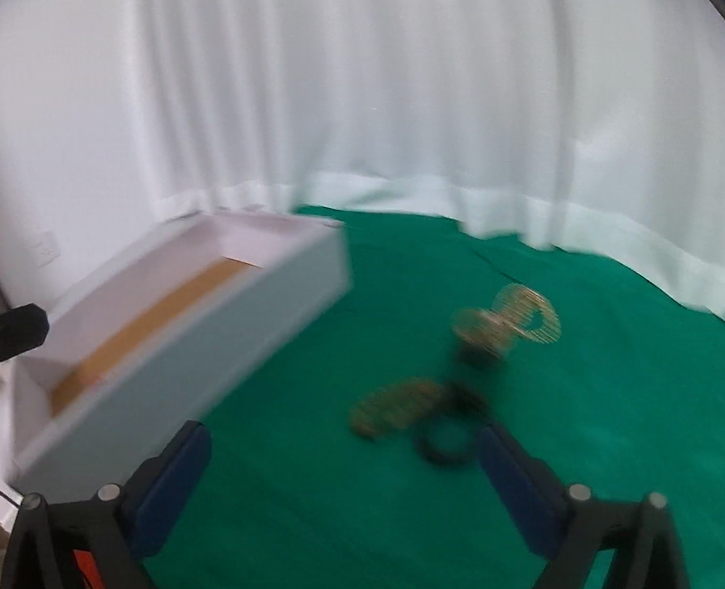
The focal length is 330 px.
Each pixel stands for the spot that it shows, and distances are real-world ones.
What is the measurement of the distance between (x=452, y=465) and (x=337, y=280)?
29.4 cm

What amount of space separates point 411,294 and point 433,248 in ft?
0.466

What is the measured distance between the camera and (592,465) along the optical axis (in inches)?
7.90

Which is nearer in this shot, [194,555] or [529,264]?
[194,555]

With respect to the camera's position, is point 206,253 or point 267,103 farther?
point 267,103

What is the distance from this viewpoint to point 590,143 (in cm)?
40.5

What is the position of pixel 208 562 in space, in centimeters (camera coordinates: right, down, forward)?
(-11.5, 20.1, 16.0)

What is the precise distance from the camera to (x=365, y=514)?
0.200 metres

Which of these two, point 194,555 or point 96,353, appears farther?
point 96,353

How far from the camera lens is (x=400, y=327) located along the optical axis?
0.377 m

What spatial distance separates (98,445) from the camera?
19.9 cm

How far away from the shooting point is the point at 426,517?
0.637 ft

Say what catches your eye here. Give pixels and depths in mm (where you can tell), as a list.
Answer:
- wall socket [46,244]
- dark ring [444,445]
- white curtain [402,94]: 553 mm
- white box [191,342]: 283 mm

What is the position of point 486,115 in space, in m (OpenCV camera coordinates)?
(0.220, -0.319, 0.477)

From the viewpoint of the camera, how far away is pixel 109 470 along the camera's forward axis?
0.679 feet

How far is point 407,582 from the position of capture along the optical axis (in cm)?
15.1

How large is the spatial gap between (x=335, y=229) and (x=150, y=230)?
0.910 m

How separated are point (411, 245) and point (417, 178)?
0.184 m
